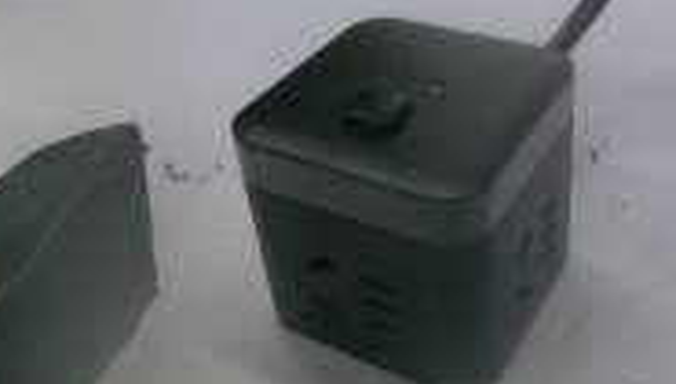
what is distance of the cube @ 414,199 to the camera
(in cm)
about 14.5 centimeters
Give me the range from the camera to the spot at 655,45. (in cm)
about 27.8 centimeters
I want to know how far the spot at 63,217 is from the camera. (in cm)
about 7.7 centimeters
